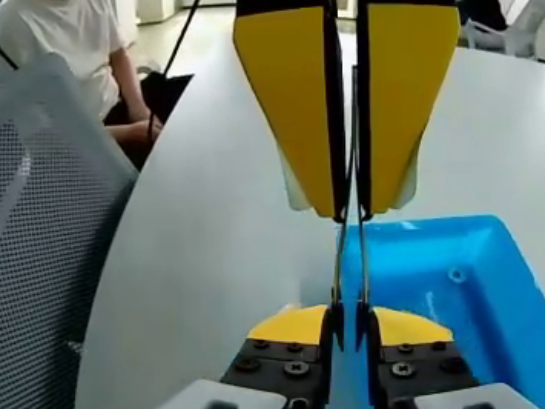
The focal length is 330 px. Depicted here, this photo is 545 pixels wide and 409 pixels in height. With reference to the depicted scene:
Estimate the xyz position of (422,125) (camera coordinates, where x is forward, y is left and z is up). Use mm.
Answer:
(60, -30, 16)

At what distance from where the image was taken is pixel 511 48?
1460 mm

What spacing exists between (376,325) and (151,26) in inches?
166.08

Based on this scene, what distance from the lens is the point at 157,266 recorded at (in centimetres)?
24.3

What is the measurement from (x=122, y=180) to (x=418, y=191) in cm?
29.8

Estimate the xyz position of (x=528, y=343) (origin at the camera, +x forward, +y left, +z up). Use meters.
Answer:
(0.145, -0.152, -0.097)

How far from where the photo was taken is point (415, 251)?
0.204 metres

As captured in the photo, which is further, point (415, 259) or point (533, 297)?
point (415, 259)

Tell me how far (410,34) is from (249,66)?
0.112 feet

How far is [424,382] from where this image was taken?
6.1 centimetres

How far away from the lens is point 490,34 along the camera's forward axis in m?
1.513

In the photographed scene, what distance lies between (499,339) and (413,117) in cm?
20.1

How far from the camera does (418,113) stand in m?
0.059

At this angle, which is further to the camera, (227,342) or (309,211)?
(309,211)

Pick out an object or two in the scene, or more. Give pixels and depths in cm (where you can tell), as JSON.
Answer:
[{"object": "tweezers", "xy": [341, 251]}, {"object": "blue container", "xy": [521, 325], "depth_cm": 15.5}]

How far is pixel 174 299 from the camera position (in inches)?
8.83

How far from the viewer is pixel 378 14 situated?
55mm
